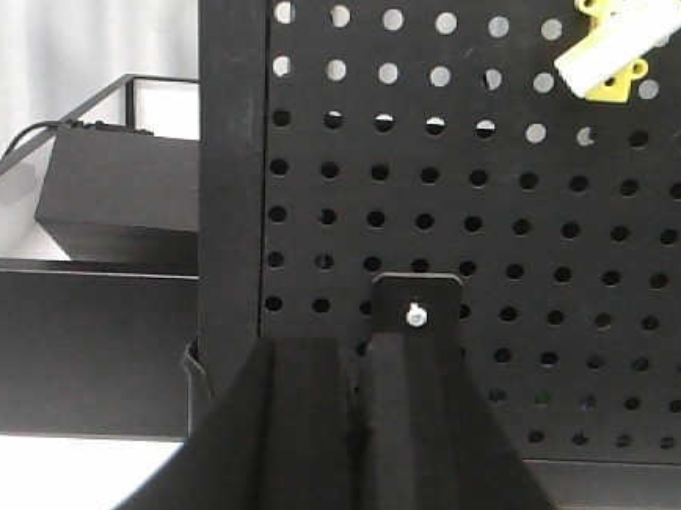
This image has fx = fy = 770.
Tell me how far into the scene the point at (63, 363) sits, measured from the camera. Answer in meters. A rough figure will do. 0.30 meters.
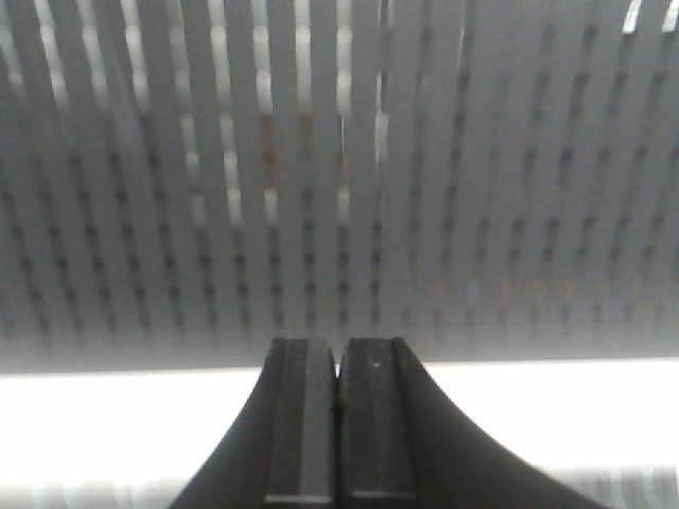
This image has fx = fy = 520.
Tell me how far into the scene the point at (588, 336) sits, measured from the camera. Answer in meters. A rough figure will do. 0.26 meters.
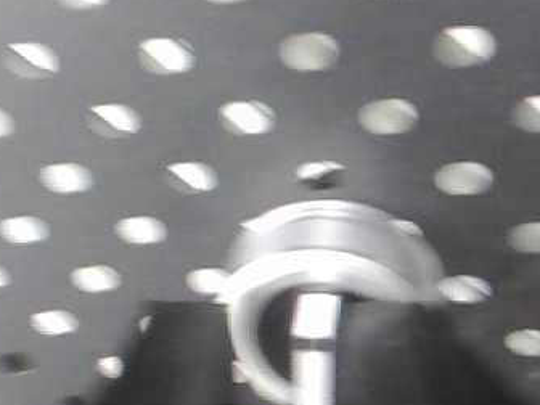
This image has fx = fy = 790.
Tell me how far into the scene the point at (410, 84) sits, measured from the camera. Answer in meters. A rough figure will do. 0.12 meters.
